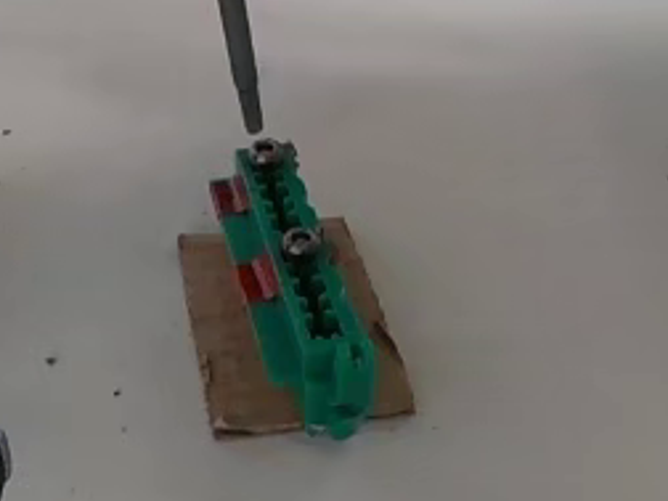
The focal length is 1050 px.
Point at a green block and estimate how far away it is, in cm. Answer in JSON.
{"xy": [316, 348], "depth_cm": 13.1}
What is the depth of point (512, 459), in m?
0.14
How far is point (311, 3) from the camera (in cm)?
21.6
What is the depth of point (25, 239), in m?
0.17
